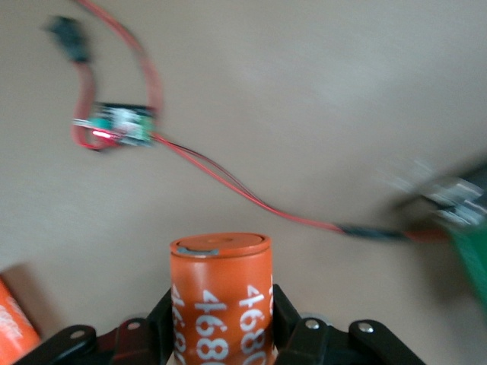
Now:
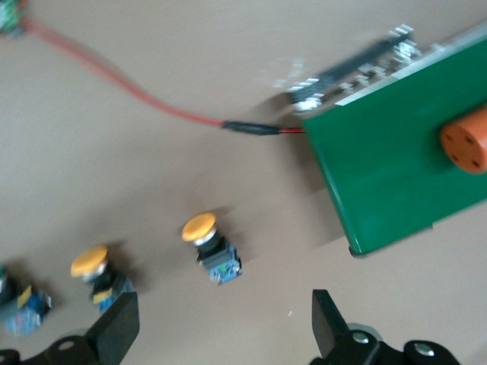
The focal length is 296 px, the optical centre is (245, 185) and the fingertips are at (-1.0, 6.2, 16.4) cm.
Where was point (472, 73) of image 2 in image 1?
out of view
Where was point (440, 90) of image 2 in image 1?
out of view
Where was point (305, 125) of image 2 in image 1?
[456, 238]
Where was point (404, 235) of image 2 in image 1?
out of view
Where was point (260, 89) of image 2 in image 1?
[375, 189]
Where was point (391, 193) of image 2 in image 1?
out of view
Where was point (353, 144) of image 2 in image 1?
out of view
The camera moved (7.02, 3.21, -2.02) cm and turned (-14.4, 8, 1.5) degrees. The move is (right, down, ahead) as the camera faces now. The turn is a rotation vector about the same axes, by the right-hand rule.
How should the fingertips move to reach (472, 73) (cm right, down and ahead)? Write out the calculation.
Match in image 1: out of view, so can't triangulate
Estimated depth ≈ 23.5 cm
Right of the camera ≈ 18.2 cm
Down from the camera ≈ -9.0 cm
From the fingertips = (right, down, depth) − fingertips = (18.2, -9.0, 23.5) − (-1.0, 6.2, 16.4) = (19.2, -15.2, 7.1) cm
Would closing now pinch that exact spot? no
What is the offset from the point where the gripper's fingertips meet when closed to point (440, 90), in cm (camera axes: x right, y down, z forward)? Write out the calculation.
Match in image 1: out of view, so can't triangulate
Estimated depth ≈ 23.8 cm
Right of the camera ≈ 15.9 cm
Down from the camera ≈ -7.8 cm
From the fingertips = (right, down, depth) − fingertips = (15.9, -7.8, 23.8) − (-1.0, 6.2, 16.4) = (16.9, -14.0, 7.4) cm
Would closing now pinch that exact spot? no
